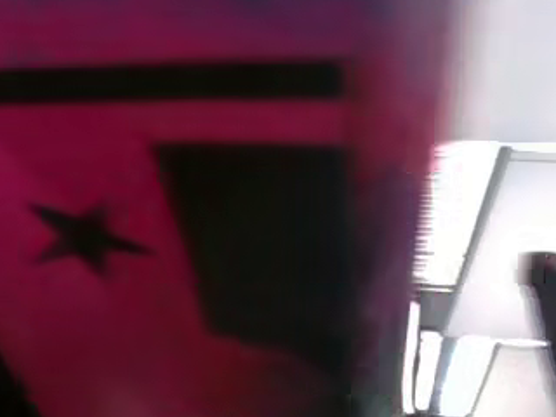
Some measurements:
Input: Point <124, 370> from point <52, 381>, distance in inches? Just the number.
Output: 0.3
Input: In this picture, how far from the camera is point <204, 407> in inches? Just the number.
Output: 2.4
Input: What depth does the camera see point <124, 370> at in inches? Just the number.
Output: 2.4
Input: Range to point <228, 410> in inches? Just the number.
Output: 2.4
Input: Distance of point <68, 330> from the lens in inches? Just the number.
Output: 2.4
